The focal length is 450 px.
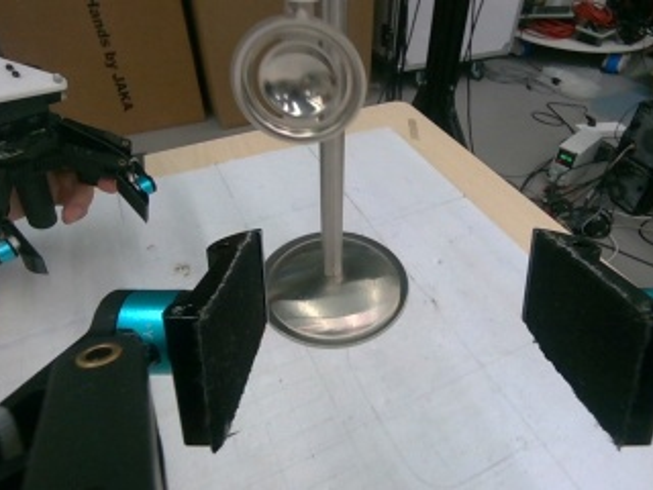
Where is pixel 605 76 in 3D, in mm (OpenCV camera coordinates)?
(1514, -916, 2312)

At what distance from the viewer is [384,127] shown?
0.698 meters

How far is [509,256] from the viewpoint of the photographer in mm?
455

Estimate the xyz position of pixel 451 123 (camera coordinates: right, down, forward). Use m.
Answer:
(0.414, -0.399, 1.435)

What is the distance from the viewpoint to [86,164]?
36.9 centimetres

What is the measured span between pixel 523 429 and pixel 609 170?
1485 mm

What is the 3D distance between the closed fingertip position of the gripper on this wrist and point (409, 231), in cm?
38.6

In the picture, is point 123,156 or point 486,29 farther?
point 486,29

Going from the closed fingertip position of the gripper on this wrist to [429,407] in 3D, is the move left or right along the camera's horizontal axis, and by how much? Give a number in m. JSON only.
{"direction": "right", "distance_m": 0.065}

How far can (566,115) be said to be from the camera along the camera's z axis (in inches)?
79.48

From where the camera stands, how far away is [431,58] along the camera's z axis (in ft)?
4.364

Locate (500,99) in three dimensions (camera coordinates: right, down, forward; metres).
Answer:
(0.870, -0.727, 2.157)

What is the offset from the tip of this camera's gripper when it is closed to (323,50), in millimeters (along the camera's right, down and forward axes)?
(-16, -120, 147)

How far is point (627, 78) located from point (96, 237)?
2758 mm

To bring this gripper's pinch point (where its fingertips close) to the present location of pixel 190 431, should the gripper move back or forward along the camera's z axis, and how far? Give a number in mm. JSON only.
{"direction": "back", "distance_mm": 37}

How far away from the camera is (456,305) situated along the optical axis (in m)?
0.410

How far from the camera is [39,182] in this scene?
0.381m

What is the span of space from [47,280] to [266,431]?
0.919 feet

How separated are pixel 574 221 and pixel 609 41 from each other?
1.517 meters

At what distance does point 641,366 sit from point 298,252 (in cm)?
40.2

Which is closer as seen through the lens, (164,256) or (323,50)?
(323,50)

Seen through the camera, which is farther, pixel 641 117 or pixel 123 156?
pixel 641 117

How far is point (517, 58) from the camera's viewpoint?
251.3 cm

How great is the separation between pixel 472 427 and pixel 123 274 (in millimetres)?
354

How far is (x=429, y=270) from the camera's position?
44.5cm

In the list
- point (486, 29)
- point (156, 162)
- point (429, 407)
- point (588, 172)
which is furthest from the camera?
point (486, 29)

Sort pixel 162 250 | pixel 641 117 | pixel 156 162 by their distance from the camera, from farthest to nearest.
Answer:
pixel 641 117
pixel 156 162
pixel 162 250
